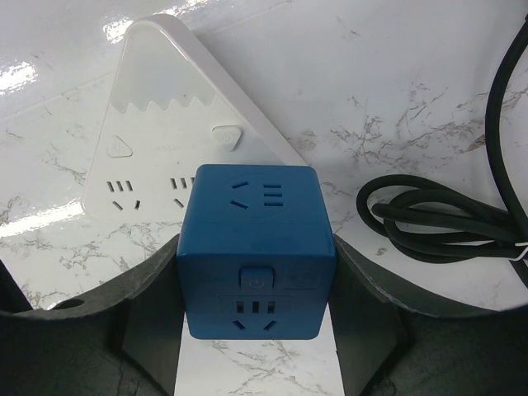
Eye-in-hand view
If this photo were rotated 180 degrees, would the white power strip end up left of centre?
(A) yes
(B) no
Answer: (B)
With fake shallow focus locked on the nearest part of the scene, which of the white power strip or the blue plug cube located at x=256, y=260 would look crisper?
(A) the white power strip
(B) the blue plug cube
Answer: (B)
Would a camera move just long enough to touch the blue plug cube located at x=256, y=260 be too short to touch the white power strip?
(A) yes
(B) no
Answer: (A)
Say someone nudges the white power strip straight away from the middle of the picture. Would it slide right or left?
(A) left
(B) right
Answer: (A)
